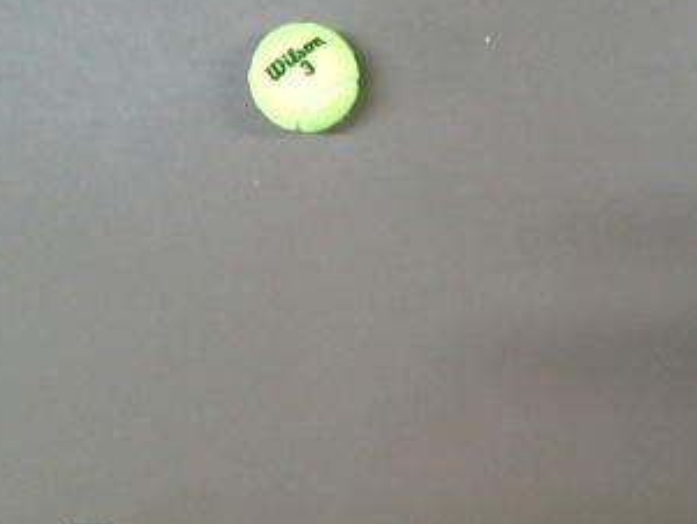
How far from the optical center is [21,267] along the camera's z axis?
2.106 feet

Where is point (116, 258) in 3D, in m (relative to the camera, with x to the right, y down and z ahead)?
(-0.158, -0.003, 0.636)

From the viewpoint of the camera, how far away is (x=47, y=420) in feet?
2.16

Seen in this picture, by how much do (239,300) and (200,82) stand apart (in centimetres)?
15.0

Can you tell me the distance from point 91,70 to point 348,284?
0.735 feet

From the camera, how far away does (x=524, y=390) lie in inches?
24.72

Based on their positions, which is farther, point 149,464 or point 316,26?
point 149,464

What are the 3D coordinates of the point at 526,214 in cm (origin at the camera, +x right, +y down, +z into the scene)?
(12.3, -3.3, 60.9)

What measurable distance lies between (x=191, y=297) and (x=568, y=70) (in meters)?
0.30

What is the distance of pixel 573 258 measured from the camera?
611 mm

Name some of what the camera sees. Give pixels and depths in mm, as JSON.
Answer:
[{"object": "ball", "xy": [304, 77], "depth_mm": 547}]

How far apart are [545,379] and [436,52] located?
9.39 inches

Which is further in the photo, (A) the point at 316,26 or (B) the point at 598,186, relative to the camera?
(B) the point at 598,186

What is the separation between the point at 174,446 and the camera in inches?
25.74

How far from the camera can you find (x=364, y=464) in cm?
64.5

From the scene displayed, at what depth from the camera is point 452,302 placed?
622mm

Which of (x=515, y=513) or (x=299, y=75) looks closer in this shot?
(x=299, y=75)

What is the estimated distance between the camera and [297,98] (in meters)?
0.55
